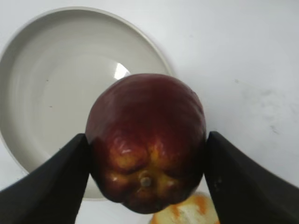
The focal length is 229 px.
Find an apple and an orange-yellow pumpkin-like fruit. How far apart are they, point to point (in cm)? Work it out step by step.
Apple: pixel (147, 140), depth: about 9.6 cm
Orange-yellow pumpkin-like fruit: pixel (187, 216), depth: about 25.2 cm
Difference across the image: about 11.5 cm
Depth difference = 25.2 - 9.6 = 15.6 cm
Straight-line distance = sqrt(difference across the image^2 + depth difference^2) = sqrt(11.5^2 + 15.6^2) = 19.4 cm
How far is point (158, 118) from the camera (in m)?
0.103
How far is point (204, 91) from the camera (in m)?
0.248
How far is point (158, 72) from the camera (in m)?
0.239
